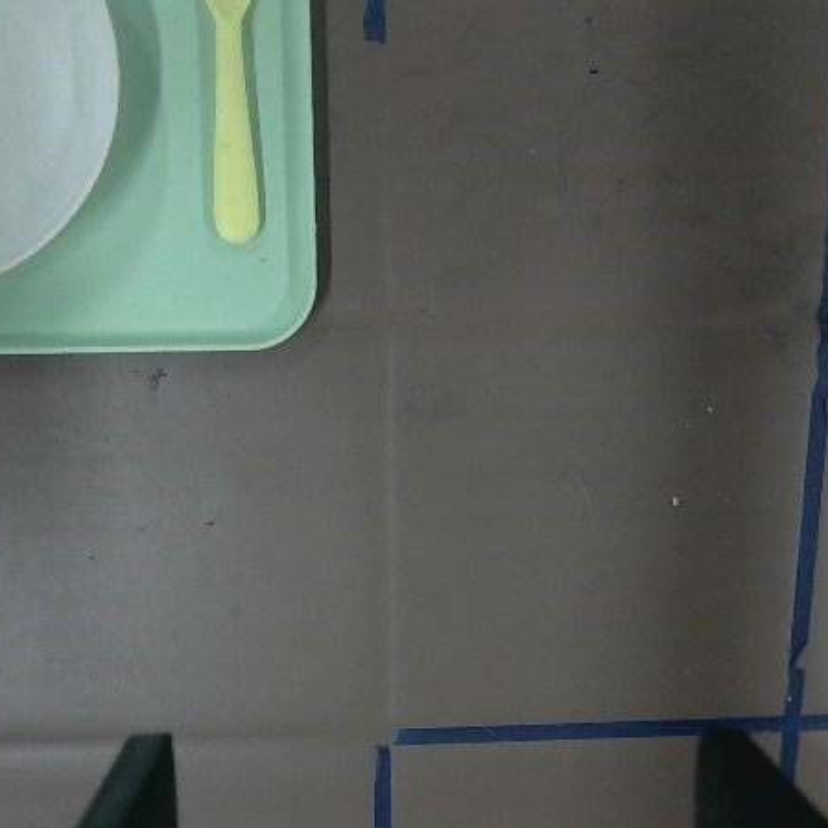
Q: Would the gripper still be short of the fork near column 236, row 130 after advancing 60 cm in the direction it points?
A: nope
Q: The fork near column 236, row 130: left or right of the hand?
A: My answer: left.
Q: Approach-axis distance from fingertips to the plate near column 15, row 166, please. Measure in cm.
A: 27.7 cm along the approach axis.
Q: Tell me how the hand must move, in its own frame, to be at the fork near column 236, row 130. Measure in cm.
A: Using the gripper's own axes, the move from the fingertips to the fork near column 236, row 130 is 7.8 cm to the left, 18.5 cm up and 27.9 cm forward.
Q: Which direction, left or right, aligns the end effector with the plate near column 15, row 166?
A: I'm going with left.
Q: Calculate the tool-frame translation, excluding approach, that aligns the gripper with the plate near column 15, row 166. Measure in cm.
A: It's 18.8 cm to the left and 16.7 cm up.
